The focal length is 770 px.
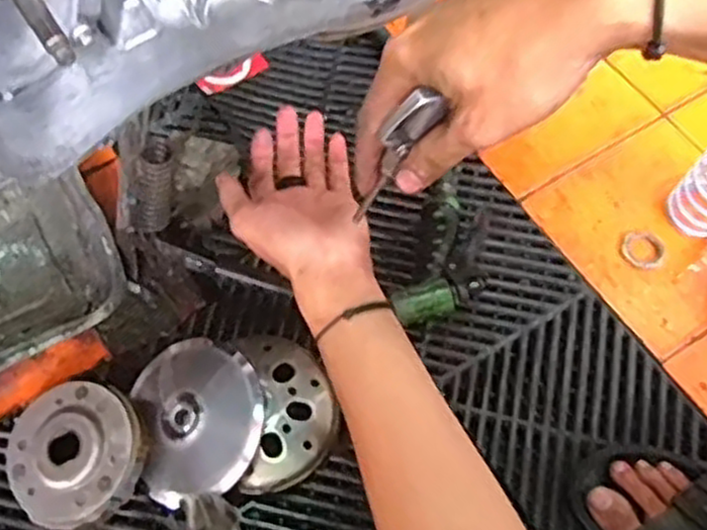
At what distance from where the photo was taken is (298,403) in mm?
646

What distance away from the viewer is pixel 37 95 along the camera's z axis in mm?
542

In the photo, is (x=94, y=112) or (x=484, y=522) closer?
(x=484, y=522)

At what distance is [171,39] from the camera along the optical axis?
1.778 feet

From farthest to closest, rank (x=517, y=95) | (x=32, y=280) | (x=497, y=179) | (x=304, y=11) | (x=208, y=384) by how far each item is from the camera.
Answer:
(x=497, y=179) → (x=32, y=280) → (x=208, y=384) → (x=304, y=11) → (x=517, y=95)

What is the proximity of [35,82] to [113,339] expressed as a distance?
0.255 meters

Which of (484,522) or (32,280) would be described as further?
(32,280)

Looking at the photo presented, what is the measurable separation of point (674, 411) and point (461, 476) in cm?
34.3

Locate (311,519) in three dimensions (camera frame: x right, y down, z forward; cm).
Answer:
(-3.6, 21.0, 64.1)

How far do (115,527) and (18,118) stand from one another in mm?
330

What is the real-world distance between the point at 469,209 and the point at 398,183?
1.225 ft

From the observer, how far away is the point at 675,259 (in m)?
0.762

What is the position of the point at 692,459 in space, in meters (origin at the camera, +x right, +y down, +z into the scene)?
(0.280, 0.161, 0.673)

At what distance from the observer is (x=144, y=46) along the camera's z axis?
54.0cm

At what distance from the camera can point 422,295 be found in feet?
2.206

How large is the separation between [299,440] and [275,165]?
0.740ft

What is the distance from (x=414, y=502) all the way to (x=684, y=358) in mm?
401

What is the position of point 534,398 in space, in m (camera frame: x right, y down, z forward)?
(0.158, 0.117, 0.697)

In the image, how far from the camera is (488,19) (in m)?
0.324

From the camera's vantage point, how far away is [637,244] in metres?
0.758

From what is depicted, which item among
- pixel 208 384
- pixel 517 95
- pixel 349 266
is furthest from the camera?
pixel 208 384

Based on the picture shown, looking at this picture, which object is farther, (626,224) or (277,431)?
(626,224)

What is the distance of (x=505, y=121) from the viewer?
34.3cm
